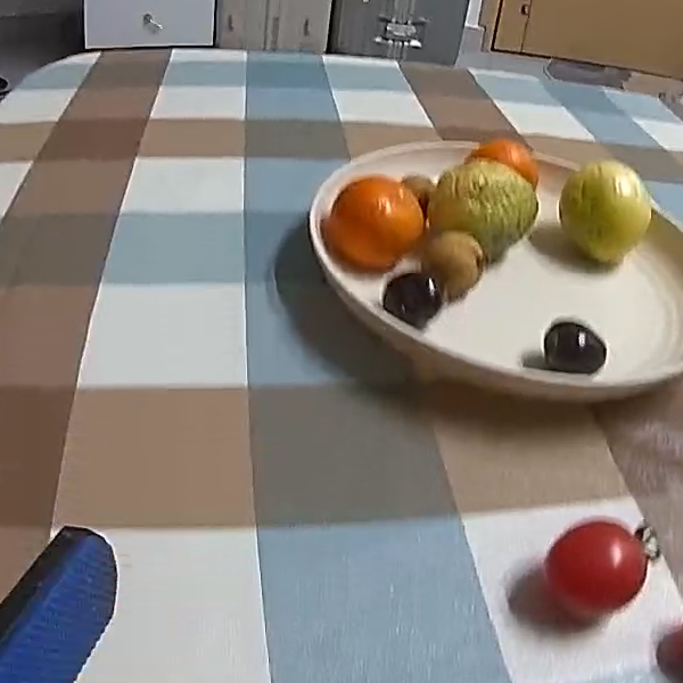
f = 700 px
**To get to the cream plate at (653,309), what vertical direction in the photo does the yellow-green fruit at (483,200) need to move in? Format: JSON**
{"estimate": "down"}

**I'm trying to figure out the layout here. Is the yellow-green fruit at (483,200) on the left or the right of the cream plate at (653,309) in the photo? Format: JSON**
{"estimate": "left"}

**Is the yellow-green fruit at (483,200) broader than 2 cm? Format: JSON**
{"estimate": true}

